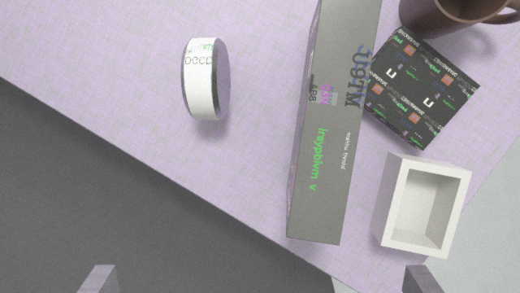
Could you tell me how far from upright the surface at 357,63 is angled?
about 90 deg
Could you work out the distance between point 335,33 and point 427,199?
about 24.9 cm
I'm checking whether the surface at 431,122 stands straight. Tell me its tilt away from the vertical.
about 90 deg
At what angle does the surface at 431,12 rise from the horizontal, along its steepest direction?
about 90 deg
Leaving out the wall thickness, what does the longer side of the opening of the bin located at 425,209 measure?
about 7.9 cm
